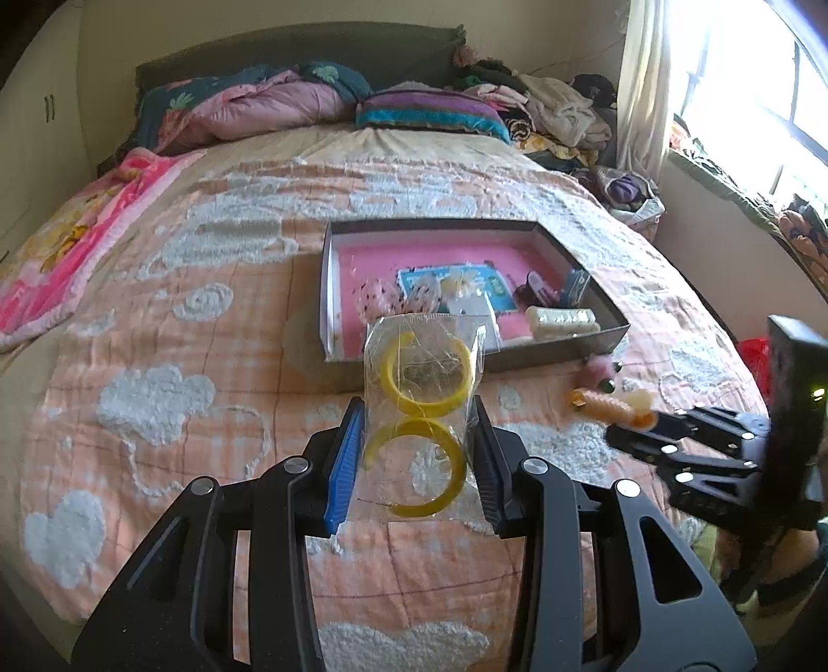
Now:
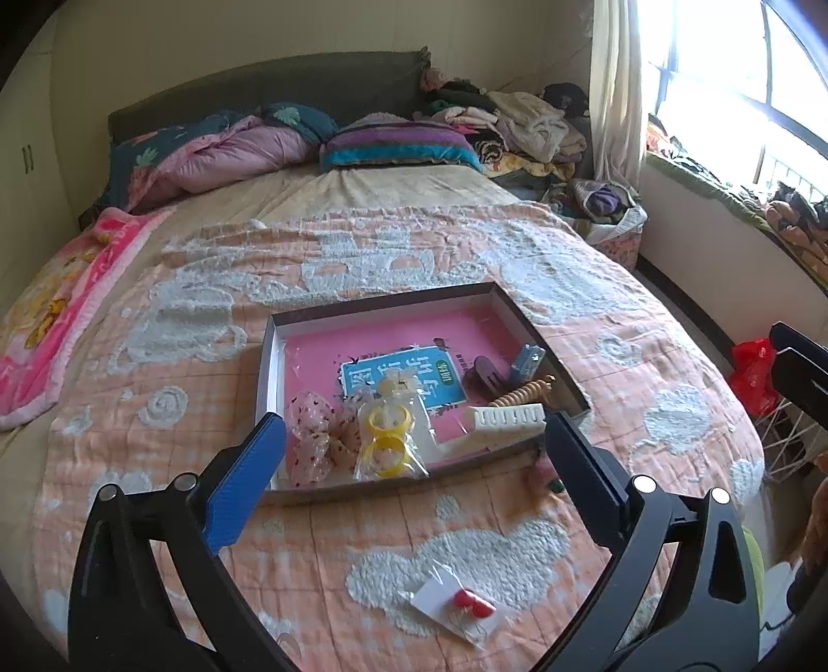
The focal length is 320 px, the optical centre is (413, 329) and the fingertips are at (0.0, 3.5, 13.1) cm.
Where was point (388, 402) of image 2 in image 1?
[453, 297]
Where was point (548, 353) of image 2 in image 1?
[591, 279]
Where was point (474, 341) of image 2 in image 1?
[521, 266]
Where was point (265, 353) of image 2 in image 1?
[325, 253]
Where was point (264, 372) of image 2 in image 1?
[324, 268]
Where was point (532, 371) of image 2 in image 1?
[579, 294]
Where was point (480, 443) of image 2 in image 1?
[541, 338]
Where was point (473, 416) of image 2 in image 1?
[536, 313]
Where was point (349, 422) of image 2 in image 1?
[416, 311]
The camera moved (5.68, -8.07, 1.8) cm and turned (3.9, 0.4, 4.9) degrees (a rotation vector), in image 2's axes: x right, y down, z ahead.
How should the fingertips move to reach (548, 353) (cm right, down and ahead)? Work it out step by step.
In image 1: (591, 279)
Lens distortion: too large to triangulate
Depth ≈ 33.0 cm
Right of the camera ≈ 15.0 cm
Down from the camera ≈ 2.7 cm
Offset = (right, down, depth) − fingertips = (15.0, 2.7, 33.0) − (0.0, 3.5, 13.1) = (15.0, -0.8, 19.9) cm
Between the fingers? no
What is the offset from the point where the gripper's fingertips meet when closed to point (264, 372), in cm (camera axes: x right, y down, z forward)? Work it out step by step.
In image 1: (324, 268)
Lens distortion: too large to triangulate
Depth ≈ 30.2 cm
Right of the camera ≈ -15.3 cm
Down from the camera ≈ 4.5 cm
Offset = (right, down, depth) − fingertips = (-15.3, 4.5, 30.2) − (0.0, 3.5, 13.1) = (-15.3, 1.0, 17.1) cm
Between the fingers? no
